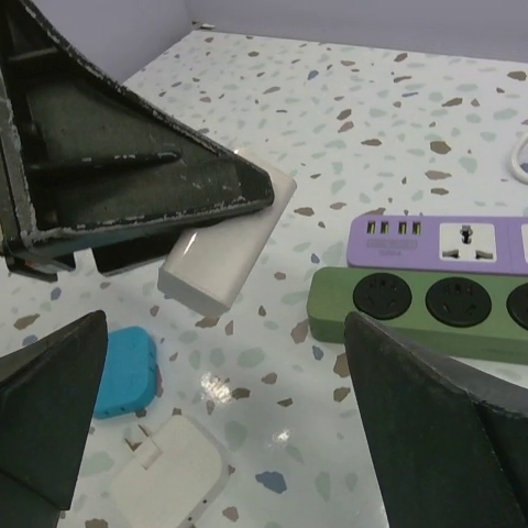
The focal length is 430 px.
Operator: from the fingertips, is the white rectangular plastic plug at (204,274) under 31 mm away
A: No B: Yes
Robot: B
Operator: How far does the arm still need to advance before the fingertips are even with the purple power strip at (407,244)?
A: 272 mm B: 594 mm C: 57 mm D: 125 mm
Robot: D
Operator: What is the lateral distance, with direction, from the gripper tips to the purple power strip at (407,244)?
A: 126 mm right B: 126 mm left
Robot: A
Operator: Do we move right or left to line up with the green power strip at (495,318)?
A: right B: left
Robot: A
